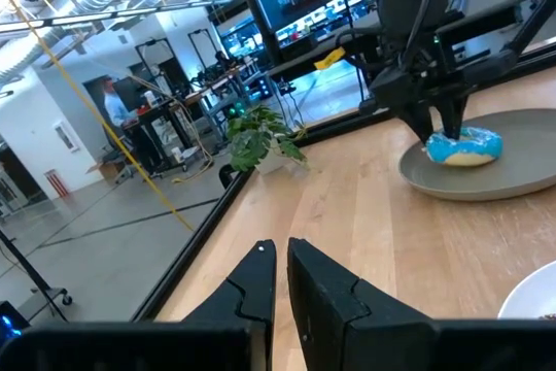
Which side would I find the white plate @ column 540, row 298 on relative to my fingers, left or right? Right
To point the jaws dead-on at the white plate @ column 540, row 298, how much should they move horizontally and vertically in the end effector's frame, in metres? Right 0.19 m / down 0.09 m
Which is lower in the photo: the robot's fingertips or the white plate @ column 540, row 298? The white plate @ column 540, row 298
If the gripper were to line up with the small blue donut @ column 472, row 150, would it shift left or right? Right
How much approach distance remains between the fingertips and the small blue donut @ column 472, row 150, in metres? 0.29 m
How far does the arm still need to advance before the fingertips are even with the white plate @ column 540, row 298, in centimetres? 9 cm
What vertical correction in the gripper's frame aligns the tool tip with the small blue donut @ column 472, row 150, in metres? Down 0.04 m
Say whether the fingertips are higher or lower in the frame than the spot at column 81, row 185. Lower
